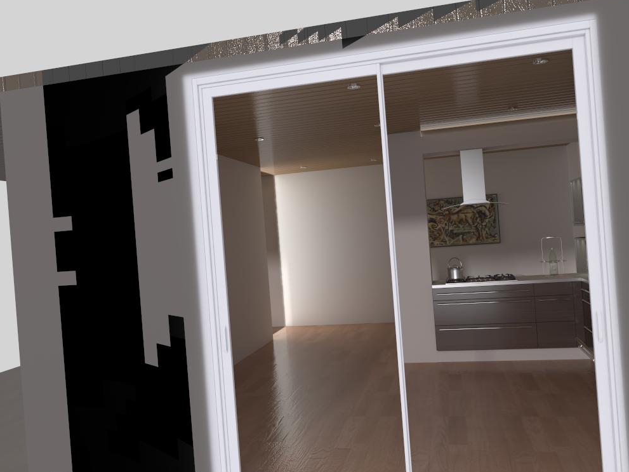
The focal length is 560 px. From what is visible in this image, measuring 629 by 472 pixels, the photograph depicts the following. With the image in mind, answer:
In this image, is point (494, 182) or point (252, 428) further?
point (494, 182)

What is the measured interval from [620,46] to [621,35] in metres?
0.06

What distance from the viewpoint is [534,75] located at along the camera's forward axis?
4411 millimetres

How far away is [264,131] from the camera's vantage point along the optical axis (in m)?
5.90

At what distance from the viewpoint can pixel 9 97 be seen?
12.4ft

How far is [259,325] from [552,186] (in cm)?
511

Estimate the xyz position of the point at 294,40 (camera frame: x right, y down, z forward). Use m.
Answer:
(-0.12, -1.15, 3.32)

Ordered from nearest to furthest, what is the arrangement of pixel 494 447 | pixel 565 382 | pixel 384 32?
pixel 384 32
pixel 494 447
pixel 565 382

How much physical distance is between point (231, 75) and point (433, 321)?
13.6 feet

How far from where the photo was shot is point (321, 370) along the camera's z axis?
21.6ft

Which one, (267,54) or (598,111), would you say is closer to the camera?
(598,111)

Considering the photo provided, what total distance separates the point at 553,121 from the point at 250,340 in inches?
187

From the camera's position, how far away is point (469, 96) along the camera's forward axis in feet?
16.4

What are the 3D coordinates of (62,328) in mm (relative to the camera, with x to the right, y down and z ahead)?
(-1667, 613, 3718)

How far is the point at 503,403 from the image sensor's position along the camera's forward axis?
4906 mm

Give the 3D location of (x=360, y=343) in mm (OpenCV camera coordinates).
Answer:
(658, 1526, 8001)

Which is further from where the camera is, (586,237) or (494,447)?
(494,447)

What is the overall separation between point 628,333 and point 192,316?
2.46m

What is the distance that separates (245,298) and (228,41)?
191 inches

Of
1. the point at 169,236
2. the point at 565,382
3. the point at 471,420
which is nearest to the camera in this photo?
the point at 169,236

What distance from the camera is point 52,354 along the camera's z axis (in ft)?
12.3

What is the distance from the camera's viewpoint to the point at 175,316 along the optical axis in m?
3.53

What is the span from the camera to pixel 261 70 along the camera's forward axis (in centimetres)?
338
